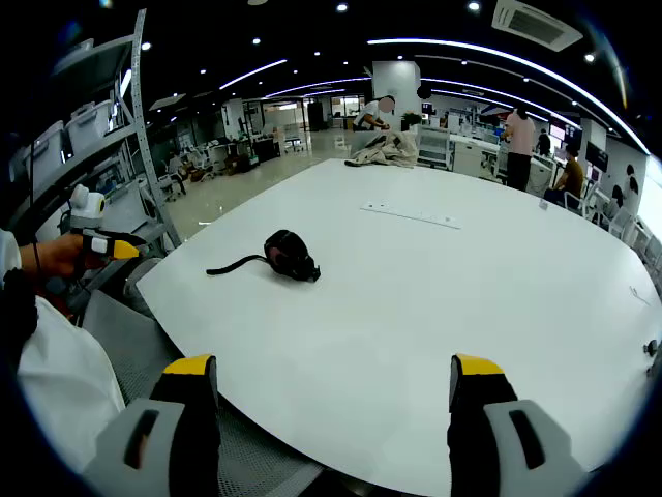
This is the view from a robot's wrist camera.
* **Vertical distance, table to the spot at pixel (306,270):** 2.4 centimetres
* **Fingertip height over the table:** 16.0 centimetres
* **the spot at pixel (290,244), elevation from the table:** 7.4 centimetres
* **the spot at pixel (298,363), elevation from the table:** 0.0 centimetres
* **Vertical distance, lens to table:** 28.5 centimetres
